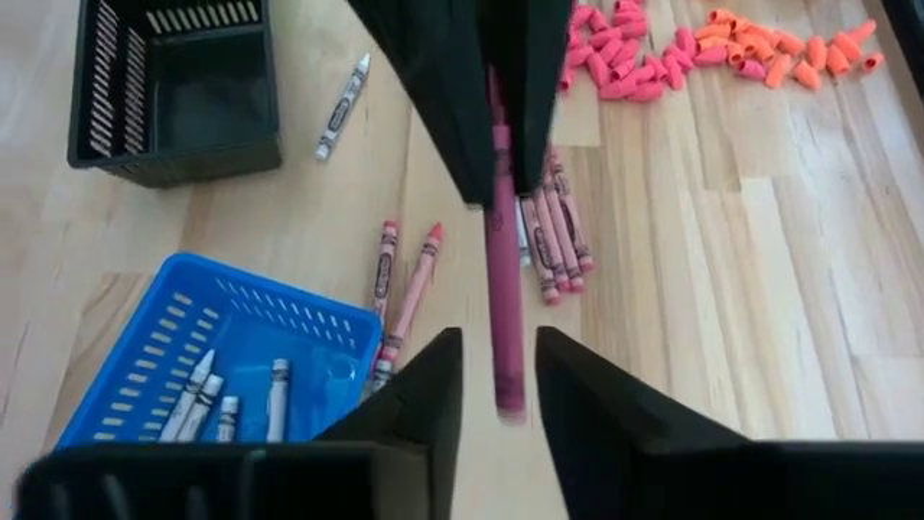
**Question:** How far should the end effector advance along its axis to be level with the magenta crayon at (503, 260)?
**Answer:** 15 mm

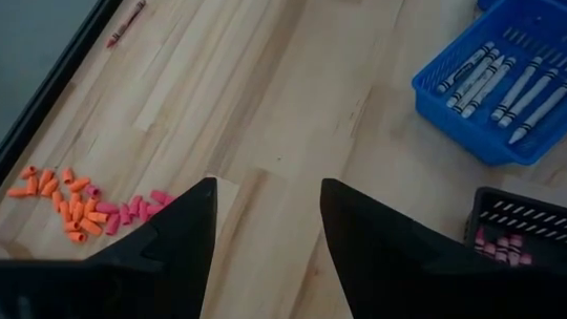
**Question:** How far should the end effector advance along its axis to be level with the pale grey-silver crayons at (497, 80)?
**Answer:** 245 mm

